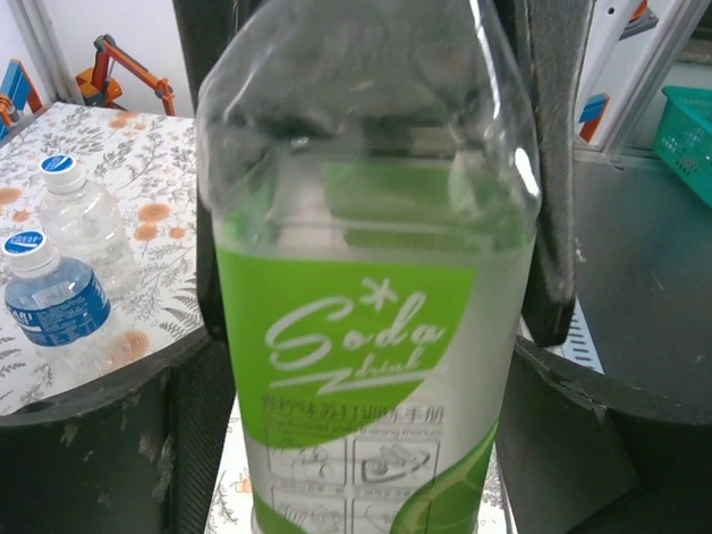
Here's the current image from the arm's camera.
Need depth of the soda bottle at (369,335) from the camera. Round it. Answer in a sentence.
Seen from the camera, the soda bottle at (369,335) lies at a depth of 7 cm.
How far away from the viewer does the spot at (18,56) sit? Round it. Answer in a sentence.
From where the picture was taken, the spot at (18,56) is about 73 cm away.
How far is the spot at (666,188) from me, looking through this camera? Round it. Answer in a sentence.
From where the picture was taken, the spot at (666,188) is about 75 cm away.
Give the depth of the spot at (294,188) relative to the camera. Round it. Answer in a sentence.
The distance between the lens and the spot at (294,188) is 6 cm.
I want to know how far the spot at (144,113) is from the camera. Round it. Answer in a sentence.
The spot at (144,113) appears at a camera distance of 77 cm.
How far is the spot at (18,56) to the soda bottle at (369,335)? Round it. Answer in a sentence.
Taking depth into account, the spot at (18,56) and the soda bottle at (369,335) are 95 cm apart.
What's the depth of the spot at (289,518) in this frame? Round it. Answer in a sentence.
The camera sees the spot at (289,518) at a depth of 9 cm.
